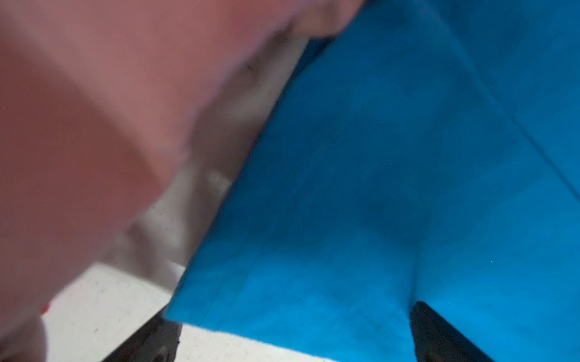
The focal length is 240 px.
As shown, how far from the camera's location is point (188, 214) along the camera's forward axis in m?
0.09

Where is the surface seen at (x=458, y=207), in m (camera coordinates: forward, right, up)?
(0.082, 0.060, -0.009)

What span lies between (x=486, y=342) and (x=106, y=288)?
0.18m

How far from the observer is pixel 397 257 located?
91mm

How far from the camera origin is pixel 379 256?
0.297 feet

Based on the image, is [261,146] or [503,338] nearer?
[261,146]

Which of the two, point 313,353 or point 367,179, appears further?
point 313,353

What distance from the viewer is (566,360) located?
0.400 ft

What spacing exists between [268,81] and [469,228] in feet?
0.28

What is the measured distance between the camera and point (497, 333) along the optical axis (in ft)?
0.37

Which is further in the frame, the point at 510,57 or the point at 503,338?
the point at 503,338

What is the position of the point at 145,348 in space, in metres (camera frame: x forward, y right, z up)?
(0.074, -0.045, -0.049)

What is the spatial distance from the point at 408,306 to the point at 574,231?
0.07 meters

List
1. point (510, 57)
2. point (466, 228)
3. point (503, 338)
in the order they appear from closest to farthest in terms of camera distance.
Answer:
point (510, 57) < point (466, 228) < point (503, 338)

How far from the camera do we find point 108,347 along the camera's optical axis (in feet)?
0.39

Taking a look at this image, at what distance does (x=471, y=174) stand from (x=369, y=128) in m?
0.04

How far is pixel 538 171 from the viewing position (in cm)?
7.6

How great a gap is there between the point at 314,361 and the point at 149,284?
94 mm

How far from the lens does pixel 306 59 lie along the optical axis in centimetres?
6.4

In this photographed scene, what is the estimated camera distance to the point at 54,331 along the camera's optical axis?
11.1cm

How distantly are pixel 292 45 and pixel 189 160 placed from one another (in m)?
0.04

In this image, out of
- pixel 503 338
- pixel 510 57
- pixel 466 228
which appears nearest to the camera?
pixel 510 57

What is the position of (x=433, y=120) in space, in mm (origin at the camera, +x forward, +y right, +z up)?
(69, 42, 17)
